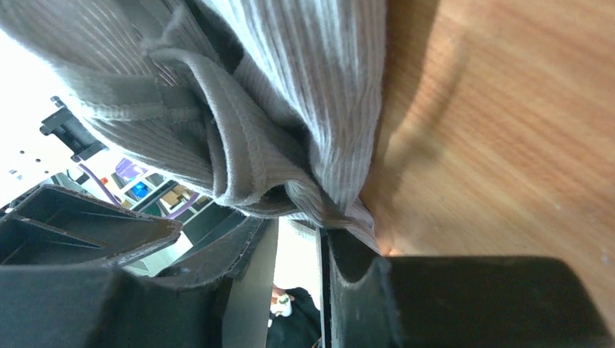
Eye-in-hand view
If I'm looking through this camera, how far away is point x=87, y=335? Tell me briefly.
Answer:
The scene depth at point x=87, y=335 is 3.4 cm.
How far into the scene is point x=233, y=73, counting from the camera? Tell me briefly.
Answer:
The camera sees point x=233, y=73 at a depth of 8.4 cm.
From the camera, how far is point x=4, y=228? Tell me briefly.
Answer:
Point x=4, y=228 lies at roughly 16.4 cm from the camera.
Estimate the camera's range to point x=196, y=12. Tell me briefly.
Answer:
The distance from the camera to point x=196, y=12 is 7.5 cm.
